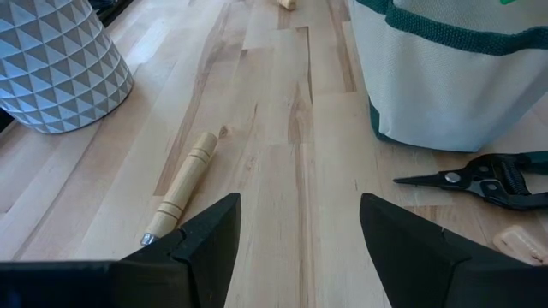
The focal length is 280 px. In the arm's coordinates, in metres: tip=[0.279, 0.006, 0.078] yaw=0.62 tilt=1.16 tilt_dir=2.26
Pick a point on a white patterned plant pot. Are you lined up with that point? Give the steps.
White patterned plant pot: at (67, 81)
Where the gripper would land if it went straight down: (312, 282)
Gap right in the picture ≈ -0.219 m
Gap up in the picture ≈ 0.176 m
Picture right, in the arm's axes = (cos(yaw), sin(yaw)) = (cos(0.62), sin(0.62)) = (0.814, 0.581)
Picture up, in the arm's axes = (-sin(yaw), cos(yaw)) = (-0.581, 0.814)
Move = gap right × picture right + gap up × picture up = -0.219 × (0.814, 0.581) + 0.176 × (-0.581, 0.814) = (-0.281, 0.016) m
Goal = tip + move = (0.279, 0.006) + (-0.281, 0.016) = (-0.002, 0.022) m
Length of the move = √((-0.281)² + 0.016²) = 0.281 m
Lined up (within 0.02 m)? 0.281 ≥ 0.02, so no
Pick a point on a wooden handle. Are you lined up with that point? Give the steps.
Wooden handle: at (169, 210)
Where the gripper would land if it went straight down: (312, 282)
Gap right in the picture ≈ -0.094 m
Gap up in the picture ≈ 0.047 m
Picture right, in the arm's axes = (cos(yaw), sin(yaw)) = (cos(0.62), sin(0.62)) = (0.814, 0.581)
Picture up, in the arm's axes = (-sin(yaw), cos(yaw)) = (-0.581, 0.814)
Move = gap right × picture right + gap up × picture up = -0.094 × (0.814, 0.581) + 0.047 × (-0.581, 0.814) = (-0.104, -0.016) m
Goal = tip + move = (0.279, 0.006) + (-0.104, -0.016) = (0.175, -0.010) m
Length of the move = √((-0.104)² + (-0.016)²) = 0.105 m
Lined up (within 0.02 m)? 0.105 ≥ 0.02, so no
